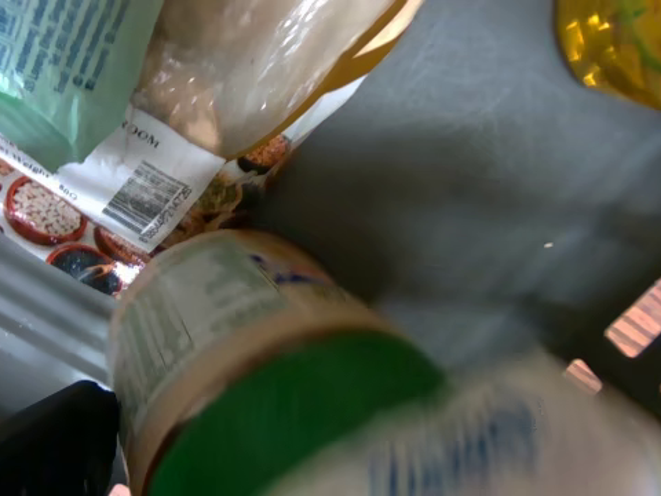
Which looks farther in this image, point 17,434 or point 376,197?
point 376,197

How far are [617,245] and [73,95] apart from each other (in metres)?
0.149

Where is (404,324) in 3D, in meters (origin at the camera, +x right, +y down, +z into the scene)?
(0.026, 0.027, 0.157)

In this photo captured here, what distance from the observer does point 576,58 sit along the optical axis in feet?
0.386

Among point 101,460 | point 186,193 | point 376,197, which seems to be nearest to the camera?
point 101,460

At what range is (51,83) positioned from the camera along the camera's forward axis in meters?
0.074

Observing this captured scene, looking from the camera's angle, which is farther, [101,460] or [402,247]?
[402,247]

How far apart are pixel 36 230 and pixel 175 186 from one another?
4.8cm

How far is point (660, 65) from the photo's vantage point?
0.090 meters

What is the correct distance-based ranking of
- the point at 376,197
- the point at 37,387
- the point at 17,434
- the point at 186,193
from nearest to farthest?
the point at 17,434 → the point at 186,193 → the point at 376,197 → the point at 37,387

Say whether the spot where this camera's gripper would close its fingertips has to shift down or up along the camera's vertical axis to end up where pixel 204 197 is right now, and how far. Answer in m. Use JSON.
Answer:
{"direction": "up", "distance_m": 0.048}

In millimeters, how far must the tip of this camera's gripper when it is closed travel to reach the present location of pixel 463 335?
78

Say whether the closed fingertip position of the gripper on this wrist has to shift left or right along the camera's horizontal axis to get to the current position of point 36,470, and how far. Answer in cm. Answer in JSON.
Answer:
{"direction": "left", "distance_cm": 4.7}

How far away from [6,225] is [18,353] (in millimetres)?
69

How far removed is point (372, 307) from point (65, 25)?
0.116m

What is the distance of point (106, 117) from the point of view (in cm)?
8.6

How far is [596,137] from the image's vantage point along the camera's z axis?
130mm

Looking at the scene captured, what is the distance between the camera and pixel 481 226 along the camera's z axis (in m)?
0.142

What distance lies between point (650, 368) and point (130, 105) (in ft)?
0.470

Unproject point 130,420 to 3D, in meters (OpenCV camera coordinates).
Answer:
(-0.040, 0.035, 0.089)

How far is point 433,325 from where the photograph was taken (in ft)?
0.512

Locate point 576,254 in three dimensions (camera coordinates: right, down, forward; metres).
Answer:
(0.078, 0.002, 0.142)

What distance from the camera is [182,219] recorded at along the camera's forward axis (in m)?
0.125

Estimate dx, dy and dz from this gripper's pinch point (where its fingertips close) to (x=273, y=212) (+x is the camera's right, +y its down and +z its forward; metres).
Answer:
(-0.016, -0.045, 0.049)

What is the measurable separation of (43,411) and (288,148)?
84mm

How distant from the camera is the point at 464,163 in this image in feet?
0.444

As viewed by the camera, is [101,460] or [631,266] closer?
[101,460]
